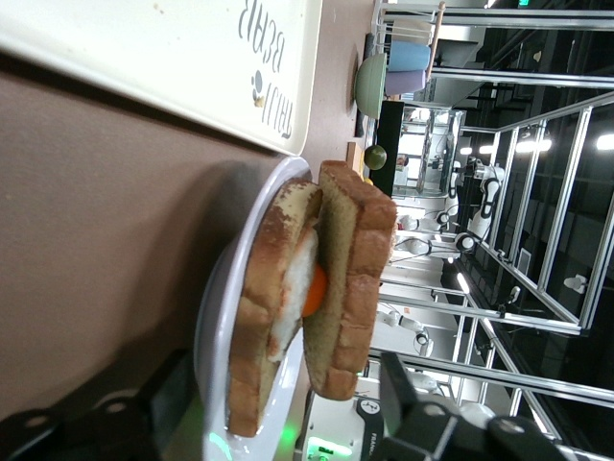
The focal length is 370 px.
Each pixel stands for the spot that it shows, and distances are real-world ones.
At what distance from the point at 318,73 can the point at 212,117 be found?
283 mm

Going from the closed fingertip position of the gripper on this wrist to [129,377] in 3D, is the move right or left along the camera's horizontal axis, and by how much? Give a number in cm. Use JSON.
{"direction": "left", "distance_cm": 6.2}

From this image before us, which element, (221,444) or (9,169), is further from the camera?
(221,444)

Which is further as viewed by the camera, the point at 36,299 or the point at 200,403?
the point at 200,403

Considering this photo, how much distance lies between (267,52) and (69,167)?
0.18 meters

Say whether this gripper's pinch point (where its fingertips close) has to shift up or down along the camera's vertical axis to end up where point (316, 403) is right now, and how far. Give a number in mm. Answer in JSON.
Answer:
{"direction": "down", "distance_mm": 263}

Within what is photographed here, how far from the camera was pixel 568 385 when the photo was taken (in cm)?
128.9

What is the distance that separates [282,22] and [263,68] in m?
0.05

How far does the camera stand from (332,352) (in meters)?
0.21

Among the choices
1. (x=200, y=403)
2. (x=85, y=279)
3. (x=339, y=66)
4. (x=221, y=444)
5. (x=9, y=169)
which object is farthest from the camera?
(x=339, y=66)

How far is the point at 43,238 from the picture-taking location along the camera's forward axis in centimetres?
10.1

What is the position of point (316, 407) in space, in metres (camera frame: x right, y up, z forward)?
(0.012, -0.330, 0.707)

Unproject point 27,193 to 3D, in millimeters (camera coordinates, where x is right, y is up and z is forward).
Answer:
(-73, 11, 95)

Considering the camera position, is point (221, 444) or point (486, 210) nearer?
point (221, 444)

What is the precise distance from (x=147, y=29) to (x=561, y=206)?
264.2 centimetres

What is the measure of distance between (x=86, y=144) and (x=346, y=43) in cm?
58.3

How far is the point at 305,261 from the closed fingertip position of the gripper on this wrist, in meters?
0.06

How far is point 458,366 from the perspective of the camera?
137.1 cm

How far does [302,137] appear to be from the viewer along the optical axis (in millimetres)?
336

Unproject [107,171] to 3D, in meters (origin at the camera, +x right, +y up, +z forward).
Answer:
(-0.066, 0.021, 0.121)

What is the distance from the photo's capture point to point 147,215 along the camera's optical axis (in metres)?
0.14

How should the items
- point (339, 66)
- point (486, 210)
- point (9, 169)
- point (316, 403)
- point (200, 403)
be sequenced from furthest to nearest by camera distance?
1. point (486, 210)
2. point (316, 403)
3. point (339, 66)
4. point (200, 403)
5. point (9, 169)

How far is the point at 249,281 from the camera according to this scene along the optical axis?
17.5 cm

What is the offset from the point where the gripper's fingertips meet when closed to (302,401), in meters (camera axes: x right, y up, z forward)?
(-0.003, -0.232, 0.488)

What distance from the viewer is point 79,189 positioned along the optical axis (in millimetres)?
111

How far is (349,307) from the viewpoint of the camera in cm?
19.4
